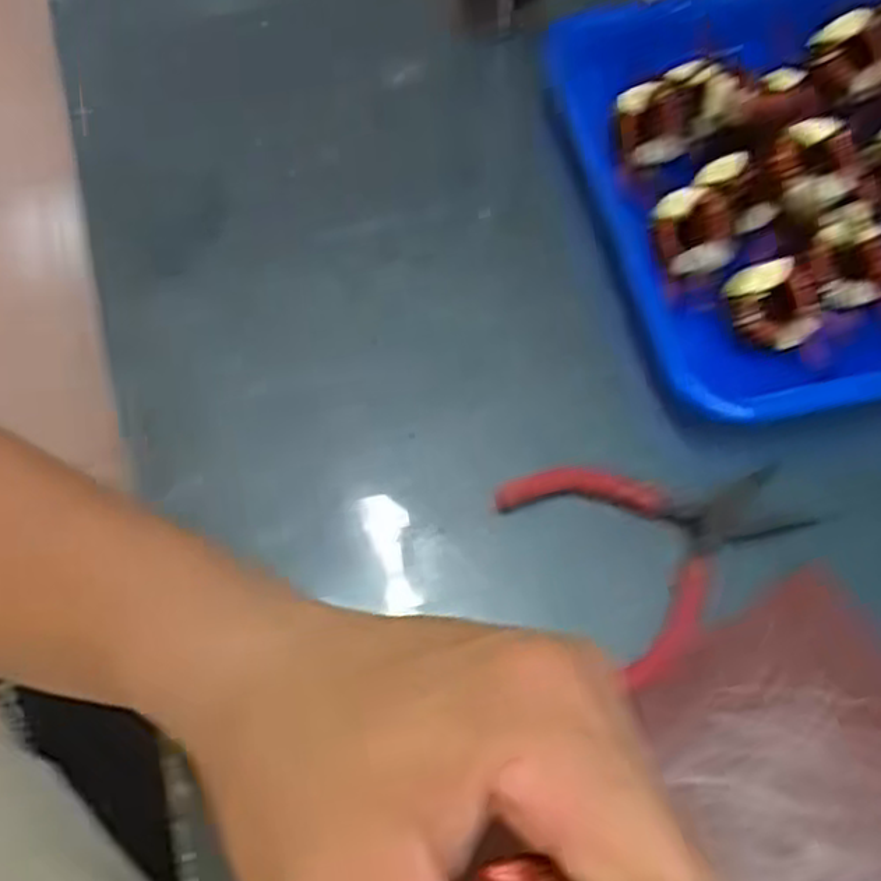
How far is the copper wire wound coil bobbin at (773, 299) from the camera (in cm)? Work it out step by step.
Edges: (761, 261), (788, 353)
Actual span ~ 4.2 cm
Span in the image = sqrt((788 - 761)**2 + (353 - 261)**2) = 96 px
Focal length ~ 980 px
Distance = focal length * actual span / span in the image = 980 * 4.2 / 96 = 42.9 cm
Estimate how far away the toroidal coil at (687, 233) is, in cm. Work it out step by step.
Edges: (692, 185), (692, 278)
Actual span ~ 4.3 cm
Span in the image = 278 - 185 = 93 px
Distance = focal length * actual span / span in the image = 980 * 4.3 / 93 = 45.3 cm
